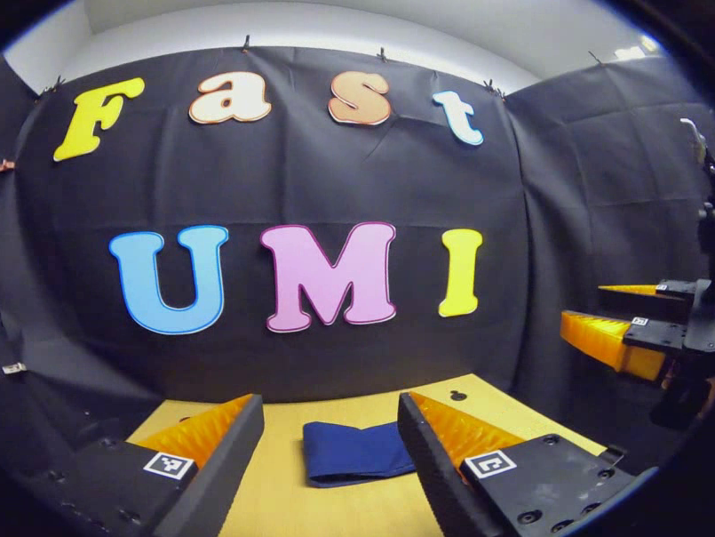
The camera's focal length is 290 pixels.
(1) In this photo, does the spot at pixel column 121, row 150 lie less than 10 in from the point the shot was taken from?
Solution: no
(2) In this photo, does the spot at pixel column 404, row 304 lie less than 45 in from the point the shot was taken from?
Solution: yes
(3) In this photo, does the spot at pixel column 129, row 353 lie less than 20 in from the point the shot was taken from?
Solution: no
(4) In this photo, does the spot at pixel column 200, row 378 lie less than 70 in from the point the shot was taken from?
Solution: yes
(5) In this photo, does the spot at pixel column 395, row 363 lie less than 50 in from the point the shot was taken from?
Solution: yes
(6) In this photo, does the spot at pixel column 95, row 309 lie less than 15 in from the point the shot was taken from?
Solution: no
